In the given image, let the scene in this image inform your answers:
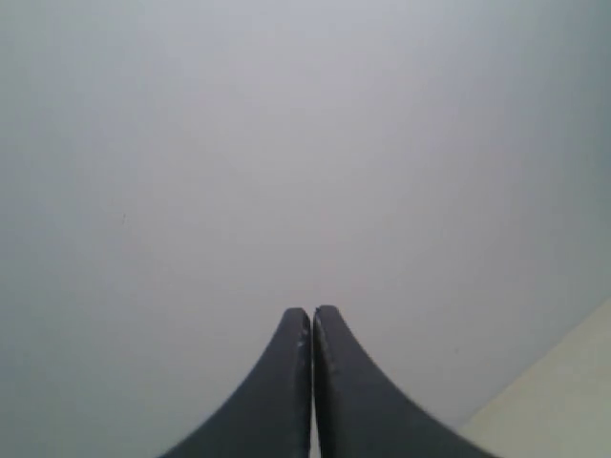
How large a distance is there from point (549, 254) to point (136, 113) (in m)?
0.574

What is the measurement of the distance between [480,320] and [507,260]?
0.091 meters

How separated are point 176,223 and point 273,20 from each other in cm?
28.1

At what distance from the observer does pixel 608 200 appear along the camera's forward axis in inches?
25.64

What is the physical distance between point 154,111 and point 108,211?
13.9 centimetres

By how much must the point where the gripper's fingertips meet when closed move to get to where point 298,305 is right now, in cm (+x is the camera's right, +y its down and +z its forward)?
(-0.8, 9.6, 51.8)

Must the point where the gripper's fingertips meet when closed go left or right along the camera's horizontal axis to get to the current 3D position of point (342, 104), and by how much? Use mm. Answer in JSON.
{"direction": "right", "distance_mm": 48}

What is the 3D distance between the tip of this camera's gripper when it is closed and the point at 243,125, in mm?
500

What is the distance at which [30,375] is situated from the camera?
2.115ft

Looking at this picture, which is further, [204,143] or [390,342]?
[390,342]

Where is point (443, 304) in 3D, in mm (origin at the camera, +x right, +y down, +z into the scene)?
(193, 130, 651)

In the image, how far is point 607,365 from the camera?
0.549m

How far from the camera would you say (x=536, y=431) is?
540 mm

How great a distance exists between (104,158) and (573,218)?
0.621 metres

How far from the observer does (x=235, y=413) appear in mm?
77

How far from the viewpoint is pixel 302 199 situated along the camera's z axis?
0.617 meters

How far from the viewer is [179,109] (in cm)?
57.7

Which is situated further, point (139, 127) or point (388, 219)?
point (388, 219)

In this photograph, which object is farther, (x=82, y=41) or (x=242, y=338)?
(x=242, y=338)

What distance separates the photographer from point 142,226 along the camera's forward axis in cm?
60.2

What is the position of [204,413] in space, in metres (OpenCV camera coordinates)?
(-0.136, 0.281, 0.654)

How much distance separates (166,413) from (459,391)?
1.332ft

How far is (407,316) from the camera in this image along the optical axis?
64.9 cm

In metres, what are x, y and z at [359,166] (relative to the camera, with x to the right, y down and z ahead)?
(0.074, -0.058, 0.619)

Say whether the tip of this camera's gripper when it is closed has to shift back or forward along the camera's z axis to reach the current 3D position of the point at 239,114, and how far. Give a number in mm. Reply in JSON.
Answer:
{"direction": "forward", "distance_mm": 470}
